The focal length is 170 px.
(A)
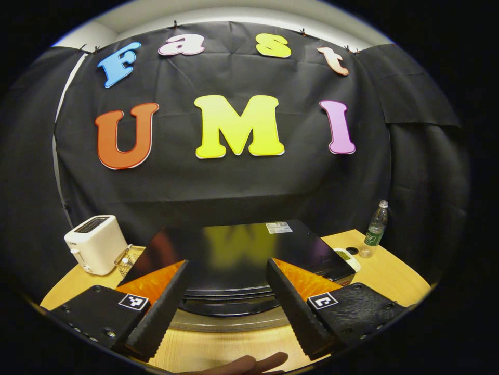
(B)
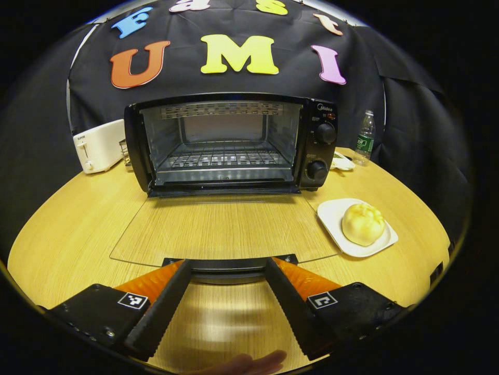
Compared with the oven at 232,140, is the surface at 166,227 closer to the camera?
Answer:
Yes
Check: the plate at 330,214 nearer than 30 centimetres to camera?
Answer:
Yes
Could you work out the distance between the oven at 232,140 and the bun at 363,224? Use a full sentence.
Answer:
The 3D distance between the oven at 232,140 and the bun at 363,224 comes to 36.4 centimetres.
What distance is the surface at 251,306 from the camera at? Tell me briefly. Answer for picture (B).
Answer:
The depth at the surface at 251,306 is 12.2 centimetres.
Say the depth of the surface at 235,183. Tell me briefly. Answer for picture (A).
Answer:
The surface at 235,183 sits 57.0 centimetres from the camera.
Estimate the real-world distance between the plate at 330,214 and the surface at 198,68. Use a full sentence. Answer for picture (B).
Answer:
The distance from the plate at 330,214 to the surface at 198,68 is 69.2 centimetres.
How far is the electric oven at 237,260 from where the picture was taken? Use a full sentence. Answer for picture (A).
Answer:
The electric oven at 237,260 appears at a camera distance of 20.9 centimetres.
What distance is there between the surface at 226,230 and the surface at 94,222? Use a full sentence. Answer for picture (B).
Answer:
The surface at 226,230 and the surface at 94,222 are 23.9 centimetres apart.
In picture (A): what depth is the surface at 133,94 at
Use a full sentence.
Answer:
The estimated depth of the surface at 133,94 from the camera is 44.0 centimetres.
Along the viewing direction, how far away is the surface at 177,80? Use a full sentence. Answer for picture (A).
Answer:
The distance between the lens and the surface at 177,80 is 47.7 centimetres.
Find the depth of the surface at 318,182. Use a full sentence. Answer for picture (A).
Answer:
The surface at 318,182 lies at roughly 63.0 centimetres from the camera.
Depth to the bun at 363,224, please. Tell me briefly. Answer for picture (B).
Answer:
The bun at 363,224 is at a depth of 18.2 centimetres.
